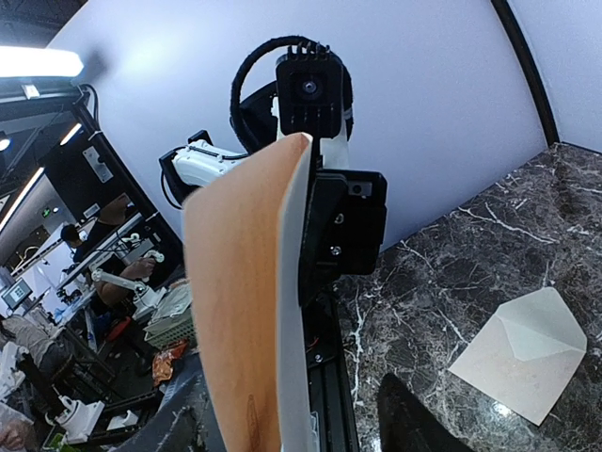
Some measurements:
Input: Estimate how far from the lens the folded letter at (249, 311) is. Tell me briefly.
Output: About 7.7 cm from the camera.
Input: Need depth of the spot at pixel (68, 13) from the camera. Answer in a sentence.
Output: I'd estimate 211.4 cm.
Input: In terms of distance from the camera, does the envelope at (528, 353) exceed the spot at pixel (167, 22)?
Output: no
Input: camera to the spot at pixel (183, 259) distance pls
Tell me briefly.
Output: About 79.3 cm.
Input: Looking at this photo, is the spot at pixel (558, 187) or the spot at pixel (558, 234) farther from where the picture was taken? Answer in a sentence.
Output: The spot at pixel (558, 187) is further.
